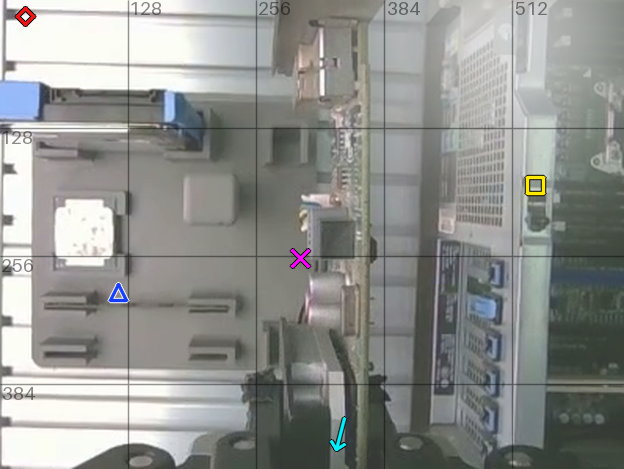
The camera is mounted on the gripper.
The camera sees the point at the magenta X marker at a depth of 481 millimeters.
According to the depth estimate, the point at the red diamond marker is 464 millimeters from the camera.
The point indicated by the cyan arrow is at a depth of 120 millimeters.
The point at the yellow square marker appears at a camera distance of 322 millimeters.
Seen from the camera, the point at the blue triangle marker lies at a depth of 471 millimeters.
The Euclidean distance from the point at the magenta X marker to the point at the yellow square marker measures 206 millimeters.
